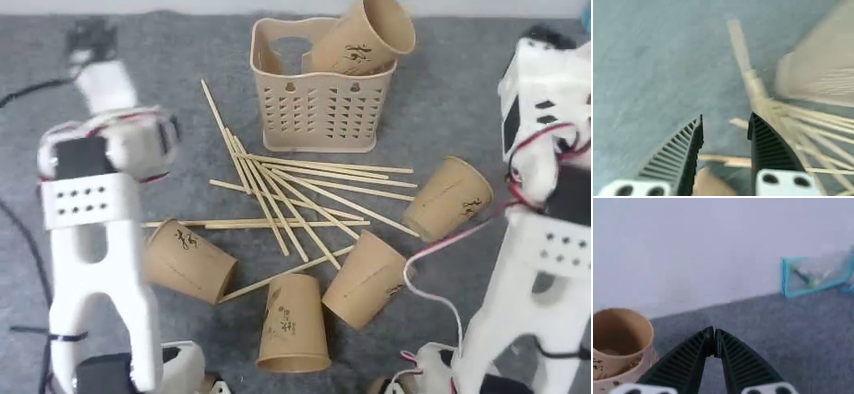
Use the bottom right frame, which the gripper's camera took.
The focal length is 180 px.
- closer to camera (the surface at (829, 222) vs the turquoise box at (815, 276)): the surface at (829, 222)
- the surface at (832, 325) camera depth: 464 millimeters
- farther from lens, the surface at (788, 357) or the surface at (683, 322): the surface at (683, 322)
